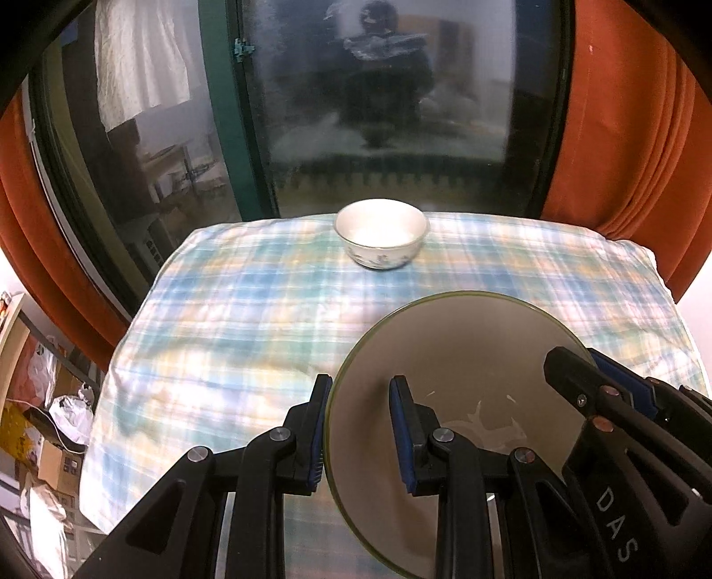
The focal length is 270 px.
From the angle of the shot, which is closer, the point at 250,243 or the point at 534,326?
the point at 534,326

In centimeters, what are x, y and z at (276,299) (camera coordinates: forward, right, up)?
(35.6, -11.1, 1.4)

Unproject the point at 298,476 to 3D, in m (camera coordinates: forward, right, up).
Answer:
(0.061, -0.016, -0.043)

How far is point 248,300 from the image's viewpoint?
35.7 centimetres

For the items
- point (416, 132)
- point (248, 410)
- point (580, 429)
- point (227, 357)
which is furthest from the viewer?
point (416, 132)

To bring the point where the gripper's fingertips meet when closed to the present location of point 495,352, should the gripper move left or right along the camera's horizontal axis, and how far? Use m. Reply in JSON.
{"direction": "right", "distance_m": 0.068}

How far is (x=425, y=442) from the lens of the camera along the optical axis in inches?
2.79

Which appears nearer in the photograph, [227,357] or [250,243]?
[227,357]

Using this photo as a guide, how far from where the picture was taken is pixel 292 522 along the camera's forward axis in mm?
186

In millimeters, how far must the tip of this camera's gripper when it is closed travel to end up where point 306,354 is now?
181

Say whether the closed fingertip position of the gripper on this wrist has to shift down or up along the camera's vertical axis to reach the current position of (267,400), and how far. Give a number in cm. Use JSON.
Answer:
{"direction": "down", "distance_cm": 5.9}

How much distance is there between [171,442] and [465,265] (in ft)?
1.509

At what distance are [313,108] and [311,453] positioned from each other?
2.063 ft

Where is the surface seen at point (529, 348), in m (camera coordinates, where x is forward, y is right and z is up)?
(0.113, 0.082, -0.018)

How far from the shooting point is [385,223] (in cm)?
39.1

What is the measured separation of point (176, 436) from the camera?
0.232 m

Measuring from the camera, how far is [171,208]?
0.783 metres

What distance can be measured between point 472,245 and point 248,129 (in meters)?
0.516

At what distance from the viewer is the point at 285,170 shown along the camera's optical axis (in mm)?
589

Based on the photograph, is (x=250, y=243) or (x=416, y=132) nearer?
(x=250, y=243)

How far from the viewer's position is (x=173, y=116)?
483mm

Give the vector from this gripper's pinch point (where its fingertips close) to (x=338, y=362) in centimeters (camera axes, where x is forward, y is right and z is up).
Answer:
(16.4, -2.2, -2.1)

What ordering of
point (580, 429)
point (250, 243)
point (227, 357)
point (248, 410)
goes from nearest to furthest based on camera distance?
point (580, 429), point (248, 410), point (227, 357), point (250, 243)

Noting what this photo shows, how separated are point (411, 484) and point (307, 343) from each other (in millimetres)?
260

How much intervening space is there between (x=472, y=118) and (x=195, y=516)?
69.9 cm

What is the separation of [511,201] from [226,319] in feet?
2.373

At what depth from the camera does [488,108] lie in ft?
1.425
